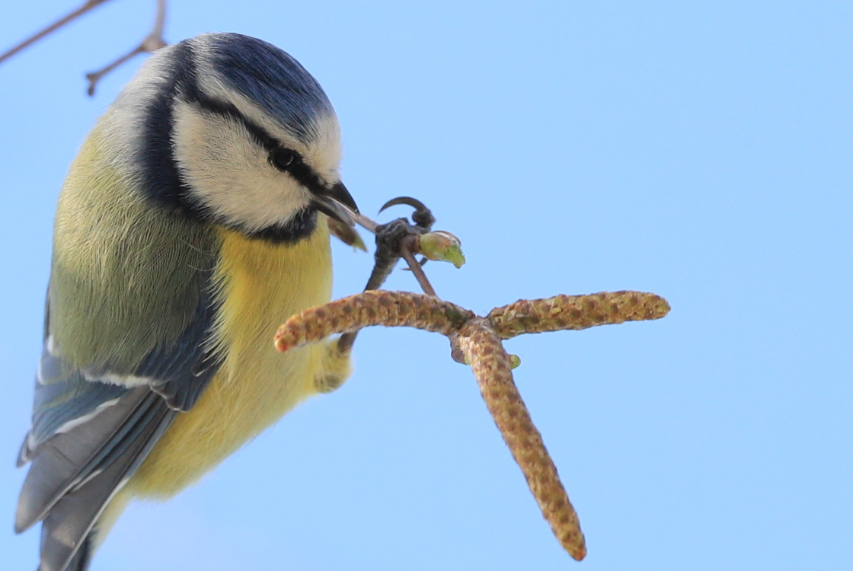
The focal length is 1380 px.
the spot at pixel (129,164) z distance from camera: 27 cm
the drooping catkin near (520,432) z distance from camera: 18 cm
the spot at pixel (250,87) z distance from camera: 25 cm
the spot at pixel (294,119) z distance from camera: 25 cm
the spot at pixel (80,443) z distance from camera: 27 cm
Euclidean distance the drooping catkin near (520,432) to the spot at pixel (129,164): 12 cm
